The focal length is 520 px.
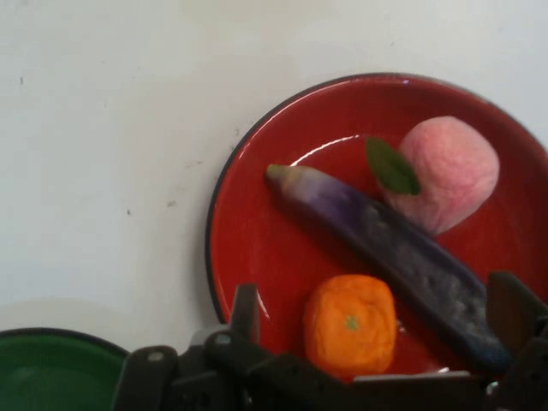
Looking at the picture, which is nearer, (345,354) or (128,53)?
(345,354)

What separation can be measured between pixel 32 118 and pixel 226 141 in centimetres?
14.6

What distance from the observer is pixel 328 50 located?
16.37 inches

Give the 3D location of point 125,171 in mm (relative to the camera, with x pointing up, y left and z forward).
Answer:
(24, 108, 377)

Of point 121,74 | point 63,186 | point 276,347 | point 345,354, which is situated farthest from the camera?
point 121,74

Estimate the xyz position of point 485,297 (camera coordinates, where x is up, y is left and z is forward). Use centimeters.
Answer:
(-5.6, -12.6, 31.2)

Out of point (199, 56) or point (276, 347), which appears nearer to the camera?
point (276, 347)

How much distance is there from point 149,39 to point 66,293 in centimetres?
20.6

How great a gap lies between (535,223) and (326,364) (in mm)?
179

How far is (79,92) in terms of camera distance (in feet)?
1.307

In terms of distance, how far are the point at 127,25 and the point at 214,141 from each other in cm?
12.7

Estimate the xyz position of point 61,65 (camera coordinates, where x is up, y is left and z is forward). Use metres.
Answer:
(0.108, 0.166, 0.406)

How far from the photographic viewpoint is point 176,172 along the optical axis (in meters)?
0.378

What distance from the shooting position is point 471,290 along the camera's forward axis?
0.313m

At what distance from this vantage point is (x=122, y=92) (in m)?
0.399

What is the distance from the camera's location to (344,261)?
1.164 feet

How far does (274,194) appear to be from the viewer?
364 millimetres

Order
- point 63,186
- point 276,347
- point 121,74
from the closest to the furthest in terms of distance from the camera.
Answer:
point 276,347 < point 63,186 < point 121,74

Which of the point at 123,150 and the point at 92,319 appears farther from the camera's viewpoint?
the point at 123,150

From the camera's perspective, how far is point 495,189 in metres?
0.371

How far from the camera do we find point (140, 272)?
353mm

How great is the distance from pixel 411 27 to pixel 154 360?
1.255 feet

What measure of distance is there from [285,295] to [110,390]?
122 mm
